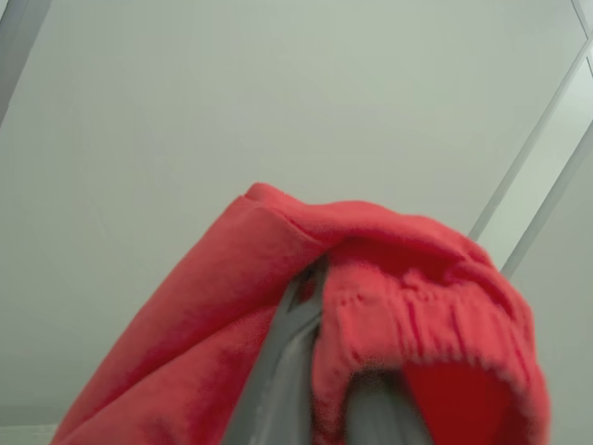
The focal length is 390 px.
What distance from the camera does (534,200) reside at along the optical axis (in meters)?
0.90

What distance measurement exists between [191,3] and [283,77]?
0.15 metres

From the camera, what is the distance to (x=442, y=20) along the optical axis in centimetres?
67.2

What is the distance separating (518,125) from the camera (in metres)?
0.96

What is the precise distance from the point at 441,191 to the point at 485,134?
17.8 centimetres

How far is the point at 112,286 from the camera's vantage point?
576 millimetres

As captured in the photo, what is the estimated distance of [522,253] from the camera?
84.4 cm

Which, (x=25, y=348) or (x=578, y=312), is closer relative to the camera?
(x=25, y=348)

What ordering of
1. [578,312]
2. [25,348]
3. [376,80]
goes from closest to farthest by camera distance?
[25,348], [376,80], [578,312]

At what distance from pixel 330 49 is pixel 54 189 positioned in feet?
1.39

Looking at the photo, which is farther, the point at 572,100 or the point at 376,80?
the point at 572,100

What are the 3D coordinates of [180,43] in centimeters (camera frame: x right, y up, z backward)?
(-14.1, 21.8, -48.5)

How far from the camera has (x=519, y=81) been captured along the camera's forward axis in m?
0.88

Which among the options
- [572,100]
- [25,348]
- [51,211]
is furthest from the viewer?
[572,100]

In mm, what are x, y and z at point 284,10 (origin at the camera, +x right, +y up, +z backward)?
(-16, 288, -531)

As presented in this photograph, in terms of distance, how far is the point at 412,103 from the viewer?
0.73 m

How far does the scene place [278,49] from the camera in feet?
1.80

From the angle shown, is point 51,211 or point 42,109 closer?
point 42,109

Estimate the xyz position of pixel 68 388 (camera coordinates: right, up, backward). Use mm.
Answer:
(-352, -256, -607)

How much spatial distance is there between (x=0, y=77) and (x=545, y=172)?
1.04 m

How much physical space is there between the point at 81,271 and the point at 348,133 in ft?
1.53

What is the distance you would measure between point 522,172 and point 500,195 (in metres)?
0.09

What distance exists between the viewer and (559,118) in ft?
2.95
